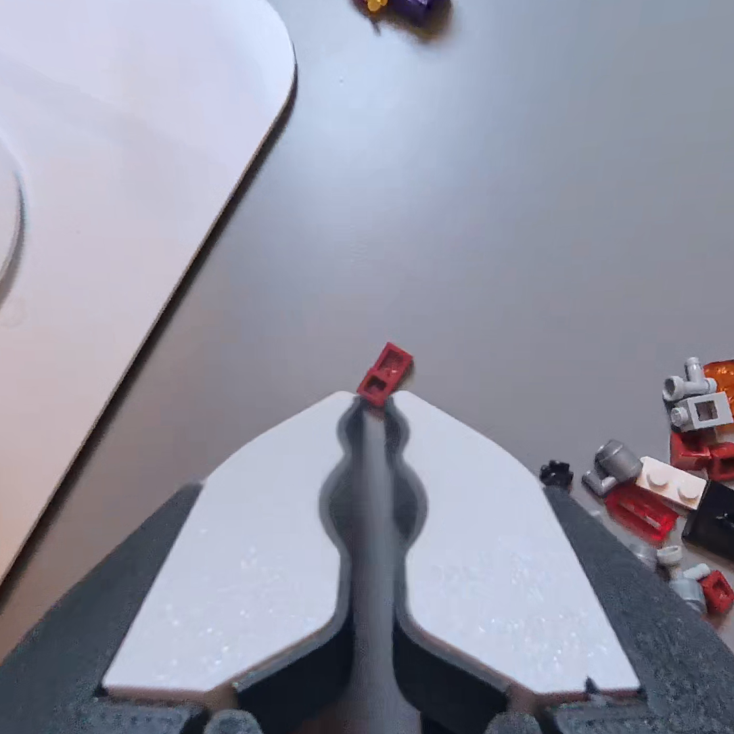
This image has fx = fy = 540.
Question: what is distance between the spot at pixel (537, 649) and the dark red brick at pixel (385, 372)
[inches]
Answer: approx. 3.6 inches

Question: Determine whether the spot at pixel (32, 321) is positioned at a distance of less than 4 inches from the camera. (Y/N)
Answer: N

Question: Say the depth of the grey counter at pixel (640, 103). [inches]
Answer: approx. 6.6 inches

Question: i need the depth for the dark red brick at pixel (385, 372)
[inches]
Answer: approx. 5.8 inches

Question: Find the depth of the spot at pixel (147, 526). [inches]
Answer: approx. 3.3 inches

